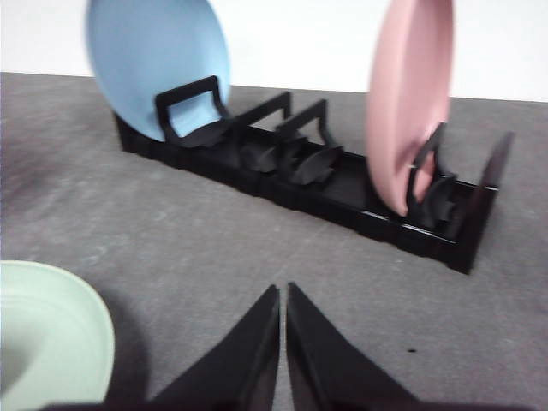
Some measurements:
Question: distance camera the rack located at <325, 184>
Answer: 0.410 metres.

Question: Distance of point <275, 157> relative to the rack located at <325, 184>?
Answer: 0.071 metres.

Question: Estimate the distance that separates point <360, 256> and point <384, 329>.
Answer: 0.074 metres.

Question: Depth reading at point <384, 329>?
Answer: 0.261 metres.

Question: How far does the camera sit from point <192, 171>?
Answer: 0.434 metres.

Question: Find the distance between point <7, 324> and the camera.
Answer: 0.248 metres.

Question: Kindly provide the distance between point <331, 239> and point <192, 171>.
Answer: 0.185 metres.

